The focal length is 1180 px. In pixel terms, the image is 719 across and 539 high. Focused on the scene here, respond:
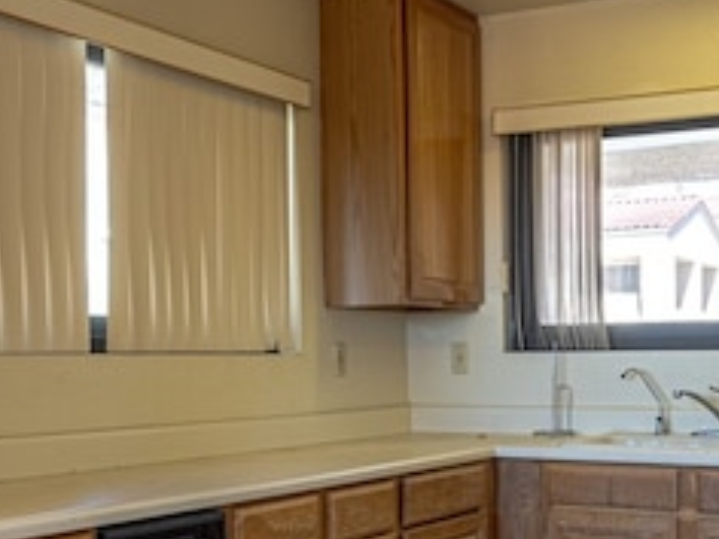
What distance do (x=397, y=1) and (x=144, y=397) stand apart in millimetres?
1501

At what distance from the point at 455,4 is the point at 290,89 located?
715 millimetres

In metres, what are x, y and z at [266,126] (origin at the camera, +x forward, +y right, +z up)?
(3.62, -0.28, 0.43)

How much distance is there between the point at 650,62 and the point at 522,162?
543 millimetres

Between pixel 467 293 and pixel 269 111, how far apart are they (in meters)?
0.91

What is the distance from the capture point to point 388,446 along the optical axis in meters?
3.52

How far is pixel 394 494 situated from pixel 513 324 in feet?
4.09

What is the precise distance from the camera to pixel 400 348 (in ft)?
13.8

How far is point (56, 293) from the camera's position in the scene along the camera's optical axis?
283cm

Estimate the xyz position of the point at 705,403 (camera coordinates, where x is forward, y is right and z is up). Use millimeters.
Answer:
(3634, 1084, -420)

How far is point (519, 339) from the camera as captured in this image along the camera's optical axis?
407 centimetres

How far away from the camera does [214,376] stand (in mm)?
3321

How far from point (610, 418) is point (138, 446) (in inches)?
64.4

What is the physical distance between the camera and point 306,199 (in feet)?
12.3

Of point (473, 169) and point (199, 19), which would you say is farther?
point (473, 169)

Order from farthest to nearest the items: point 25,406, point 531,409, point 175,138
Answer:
point 531,409 → point 175,138 → point 25,406

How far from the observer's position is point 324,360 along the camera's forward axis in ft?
12.4

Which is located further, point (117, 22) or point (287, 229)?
point (287, 229)

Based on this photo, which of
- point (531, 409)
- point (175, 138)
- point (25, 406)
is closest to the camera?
point (25, 406)

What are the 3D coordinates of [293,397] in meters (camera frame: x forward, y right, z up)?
(3.63, -0.20, -0.40)

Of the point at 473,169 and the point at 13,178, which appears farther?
the point at 473,169

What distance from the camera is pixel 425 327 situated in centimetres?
421

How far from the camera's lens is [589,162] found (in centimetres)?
397
